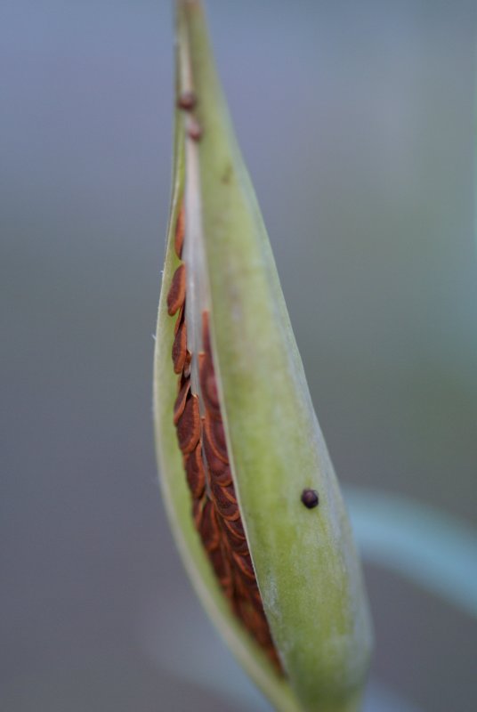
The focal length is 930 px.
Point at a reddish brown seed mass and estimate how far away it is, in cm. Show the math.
Location: (214, 473)
Endpoints: (181, 210), (278, 669)
Apparent size = √((278 - 181)² + (669 - 210)²) = 469 px
Real size ≈ 5.3 cm
Depth = focal length · real size / apparent size = 930 · 5.3 / 469 = 10.5 cm
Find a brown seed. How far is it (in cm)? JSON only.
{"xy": [209, 385], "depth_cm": 9.4}
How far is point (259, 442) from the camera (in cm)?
9.3
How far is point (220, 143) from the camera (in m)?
0.087
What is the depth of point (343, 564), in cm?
10.5
